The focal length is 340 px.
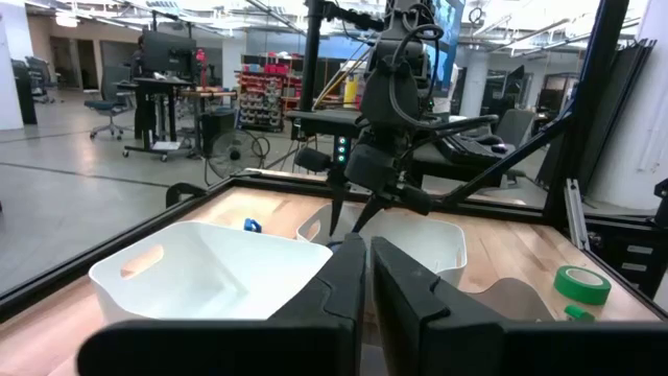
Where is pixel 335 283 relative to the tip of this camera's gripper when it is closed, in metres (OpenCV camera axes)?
(-0.010, 0.001, -0.037)

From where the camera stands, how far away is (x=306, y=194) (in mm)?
734

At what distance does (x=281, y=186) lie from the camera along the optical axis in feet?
2.440

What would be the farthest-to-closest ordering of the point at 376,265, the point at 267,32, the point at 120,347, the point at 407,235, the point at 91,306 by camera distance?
the point at 267,32 > the point at 407,235 > the point at 91,306 > the point at 376,265 > the point at 120,347

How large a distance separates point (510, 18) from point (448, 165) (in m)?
3.741

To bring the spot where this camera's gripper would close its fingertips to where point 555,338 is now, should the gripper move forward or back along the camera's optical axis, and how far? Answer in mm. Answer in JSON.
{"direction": "back", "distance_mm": 74}

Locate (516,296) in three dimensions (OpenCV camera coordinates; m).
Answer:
(0.227, 0.132, 0.425)

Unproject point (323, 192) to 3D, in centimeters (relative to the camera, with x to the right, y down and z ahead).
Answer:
(-2.9, 0.2, 72.6)

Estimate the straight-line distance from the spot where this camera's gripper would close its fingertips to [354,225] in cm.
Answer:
36.5

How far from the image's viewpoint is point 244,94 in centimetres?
388.5

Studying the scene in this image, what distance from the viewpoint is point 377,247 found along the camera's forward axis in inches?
3.78

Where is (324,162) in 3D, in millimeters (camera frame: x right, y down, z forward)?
(-16, -38, 439)

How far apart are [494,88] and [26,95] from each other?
5408mm

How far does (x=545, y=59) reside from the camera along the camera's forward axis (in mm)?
3774

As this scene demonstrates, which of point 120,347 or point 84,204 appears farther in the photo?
point 84,204

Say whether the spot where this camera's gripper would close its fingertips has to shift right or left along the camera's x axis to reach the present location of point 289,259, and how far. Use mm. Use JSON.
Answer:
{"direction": "left", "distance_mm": 63}

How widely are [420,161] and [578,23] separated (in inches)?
157.99

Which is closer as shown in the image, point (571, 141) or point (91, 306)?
point (91, 306)

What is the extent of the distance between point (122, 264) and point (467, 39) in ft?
13.923

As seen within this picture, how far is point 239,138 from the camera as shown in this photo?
342.1 cm

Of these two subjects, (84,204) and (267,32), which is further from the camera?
(267,32)

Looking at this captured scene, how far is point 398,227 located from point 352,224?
6.8 cm

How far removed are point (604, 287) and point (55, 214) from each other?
9.296ft

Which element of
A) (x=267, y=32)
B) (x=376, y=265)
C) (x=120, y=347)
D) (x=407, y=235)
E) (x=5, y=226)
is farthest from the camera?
(x=267, y=32)

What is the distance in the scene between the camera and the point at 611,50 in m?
0.537

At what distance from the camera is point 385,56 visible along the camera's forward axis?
0.356m

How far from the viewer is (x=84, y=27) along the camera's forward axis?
436.7 cm
